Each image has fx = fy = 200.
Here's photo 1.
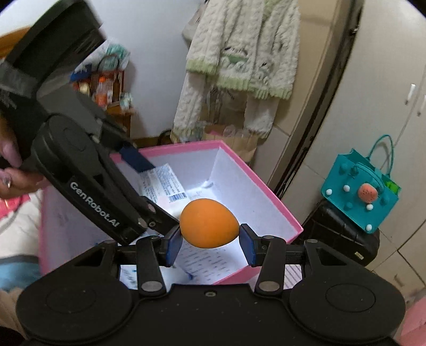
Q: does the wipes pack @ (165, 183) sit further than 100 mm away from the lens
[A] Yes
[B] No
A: A
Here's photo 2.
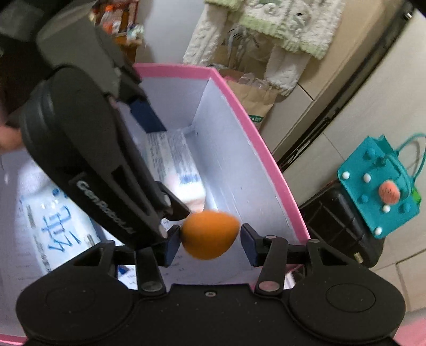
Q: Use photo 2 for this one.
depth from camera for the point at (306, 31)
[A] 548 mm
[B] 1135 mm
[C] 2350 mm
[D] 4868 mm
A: A
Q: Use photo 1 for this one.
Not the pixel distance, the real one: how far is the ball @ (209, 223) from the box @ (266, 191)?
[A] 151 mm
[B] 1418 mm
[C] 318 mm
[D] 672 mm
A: A
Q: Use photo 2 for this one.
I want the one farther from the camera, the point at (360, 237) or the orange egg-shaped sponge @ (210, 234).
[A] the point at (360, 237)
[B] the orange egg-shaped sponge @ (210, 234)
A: A
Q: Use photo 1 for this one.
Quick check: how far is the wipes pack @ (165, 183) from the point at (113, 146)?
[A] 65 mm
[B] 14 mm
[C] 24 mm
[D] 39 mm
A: A
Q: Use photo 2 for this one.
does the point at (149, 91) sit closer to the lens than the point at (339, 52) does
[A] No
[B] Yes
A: B
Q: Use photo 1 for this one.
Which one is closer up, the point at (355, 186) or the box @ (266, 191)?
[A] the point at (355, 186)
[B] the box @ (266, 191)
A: B
